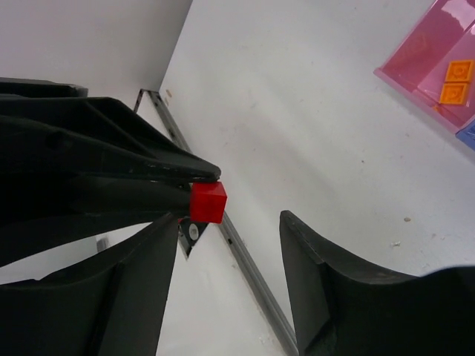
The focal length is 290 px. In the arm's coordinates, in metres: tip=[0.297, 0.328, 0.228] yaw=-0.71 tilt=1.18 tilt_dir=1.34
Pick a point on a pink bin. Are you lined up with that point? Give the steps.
Pink bin: at (441, 38)
Spot straight below the gripper: (228, 217)
Error right in the image ≈ 0.060 m
Error up in the image ≈ 0.132 m
Image right, in the arm's axes = (cos(yaw), sin(yaw)) = (cos(-0.71), sin(-0.71)) = (0.758, -0.652)
Image up, in the arm's axes = (-sin(yaw), cos(yaw)) = (0.652, 0.758)
Move = error right × image right + error up × image up = 0.060 × (0.758, -0.652) + 0.132 × (0.652, 0.758) = (0.132, 0.061) m
New position = tip + move = (0.297, 0.328) + (0.132, 0.061) = (0.429, 0.389) m
Distance to move = √(0.132² + 0.061²) = 0.145 m
Lined up (within 0.02 m)? 0.145 ≥ 0.02, so no
